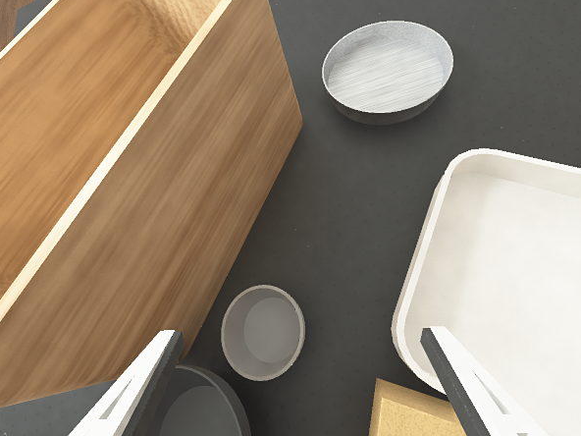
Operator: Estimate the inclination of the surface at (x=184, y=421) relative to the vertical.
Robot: 90 degrees
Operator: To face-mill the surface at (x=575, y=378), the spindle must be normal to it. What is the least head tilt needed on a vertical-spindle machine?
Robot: 0 degrees
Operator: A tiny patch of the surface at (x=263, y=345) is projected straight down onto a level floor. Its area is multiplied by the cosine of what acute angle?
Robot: 0 degrees
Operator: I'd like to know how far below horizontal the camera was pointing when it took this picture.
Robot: 66 degrees
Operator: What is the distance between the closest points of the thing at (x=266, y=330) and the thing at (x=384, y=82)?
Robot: 7 inches
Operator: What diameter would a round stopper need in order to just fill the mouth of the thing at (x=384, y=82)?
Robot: 5 inches
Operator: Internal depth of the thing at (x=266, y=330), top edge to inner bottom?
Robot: 1 inch
